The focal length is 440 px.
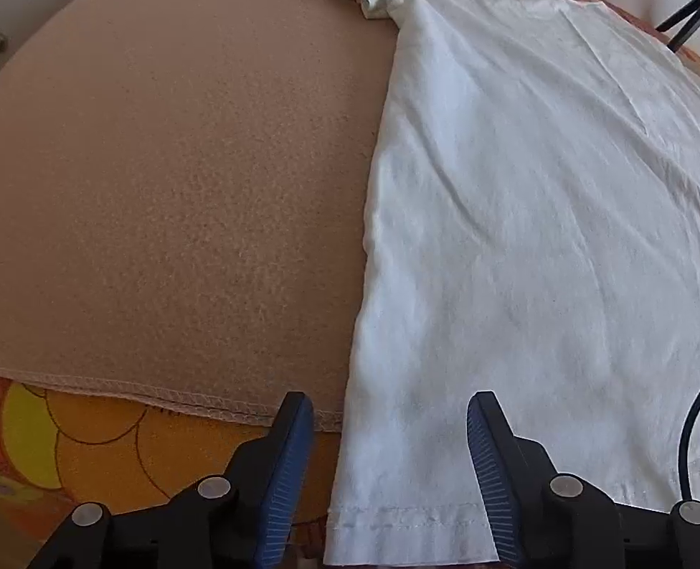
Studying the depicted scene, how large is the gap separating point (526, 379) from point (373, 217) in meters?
0.082

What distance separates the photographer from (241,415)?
132 millimetres

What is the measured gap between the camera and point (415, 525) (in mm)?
116

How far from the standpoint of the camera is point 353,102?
21.3 centimetres

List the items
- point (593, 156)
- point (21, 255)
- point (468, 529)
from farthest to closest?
1. point (593, 156)
2. point (21, 255)
3. point (468, 529)

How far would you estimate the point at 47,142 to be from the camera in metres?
0.181

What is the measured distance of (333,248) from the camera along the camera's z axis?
6.57 inches

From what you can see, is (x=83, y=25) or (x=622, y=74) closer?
(x=83, y=25)

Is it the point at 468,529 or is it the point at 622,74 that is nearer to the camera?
the point at 468,529

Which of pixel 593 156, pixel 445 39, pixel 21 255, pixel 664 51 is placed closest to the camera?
pixel 21 255

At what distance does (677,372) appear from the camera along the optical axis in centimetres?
15.7

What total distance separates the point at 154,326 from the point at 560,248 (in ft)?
0.548

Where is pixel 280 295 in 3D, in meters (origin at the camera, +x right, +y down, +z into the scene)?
(-0.025, 0.004, 0.154)

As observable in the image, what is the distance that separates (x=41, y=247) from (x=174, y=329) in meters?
0.076

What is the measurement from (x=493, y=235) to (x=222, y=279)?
4.26 inches

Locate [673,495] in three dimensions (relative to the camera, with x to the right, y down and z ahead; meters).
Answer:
(0.128, 0.086, 0.127)

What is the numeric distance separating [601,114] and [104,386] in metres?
0.313

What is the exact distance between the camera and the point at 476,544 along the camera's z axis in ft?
0.379

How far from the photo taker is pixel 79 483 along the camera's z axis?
0.366 feet

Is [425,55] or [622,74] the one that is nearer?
[425,55]

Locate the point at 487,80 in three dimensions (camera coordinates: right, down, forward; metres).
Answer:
(0.081, -0.125, 0.239)

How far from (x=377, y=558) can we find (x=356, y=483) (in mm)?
24

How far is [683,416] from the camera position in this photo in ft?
0.478
